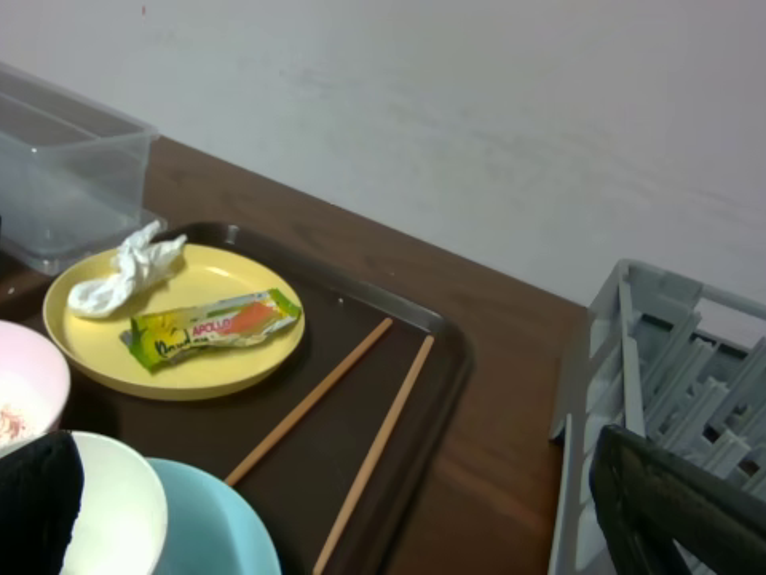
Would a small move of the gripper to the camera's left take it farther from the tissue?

No.

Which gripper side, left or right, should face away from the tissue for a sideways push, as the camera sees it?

Right.

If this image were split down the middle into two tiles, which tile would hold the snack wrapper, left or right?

Left.

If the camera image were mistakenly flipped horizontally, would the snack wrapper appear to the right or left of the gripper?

Right.

